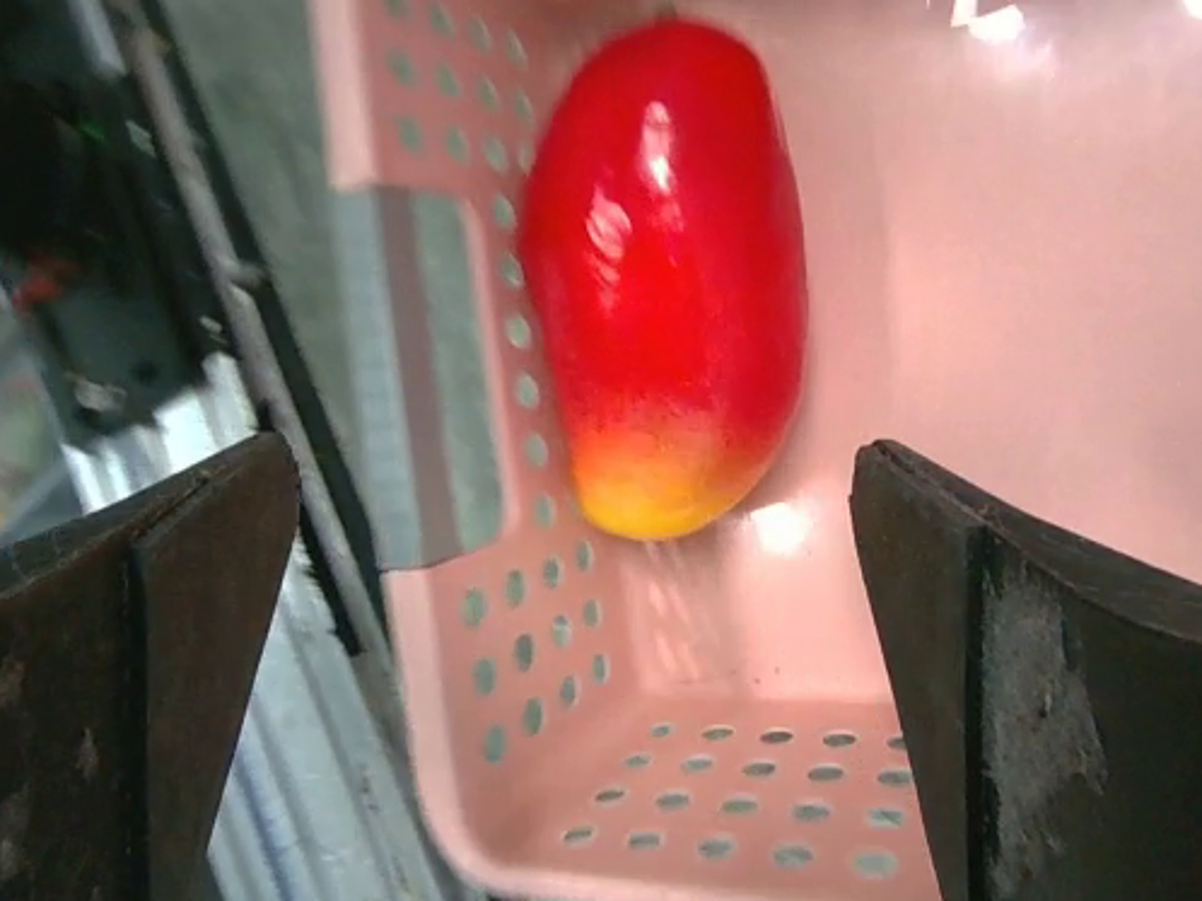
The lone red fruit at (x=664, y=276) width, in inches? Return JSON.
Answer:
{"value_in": 2.5}
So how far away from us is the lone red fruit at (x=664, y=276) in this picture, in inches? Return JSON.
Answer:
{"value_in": 8.1}
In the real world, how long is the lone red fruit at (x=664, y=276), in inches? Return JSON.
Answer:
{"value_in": 4.4}
